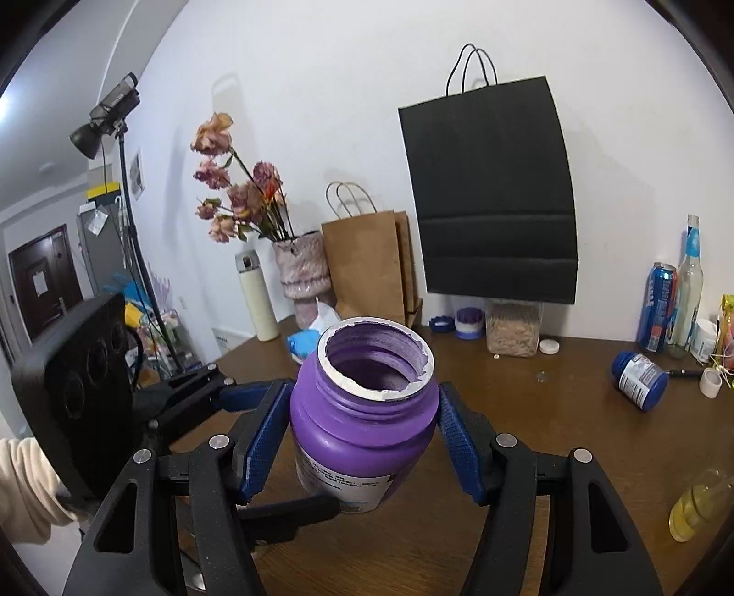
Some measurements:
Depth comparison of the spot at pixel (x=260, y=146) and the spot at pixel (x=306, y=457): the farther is the spot at pixel (x=260, y=146).
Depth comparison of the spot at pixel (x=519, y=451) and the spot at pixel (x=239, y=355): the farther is the spot at pixel (x=239, y=355).
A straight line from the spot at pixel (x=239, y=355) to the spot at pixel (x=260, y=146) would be 62 cm long.
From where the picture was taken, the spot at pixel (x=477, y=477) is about 6 cm away.
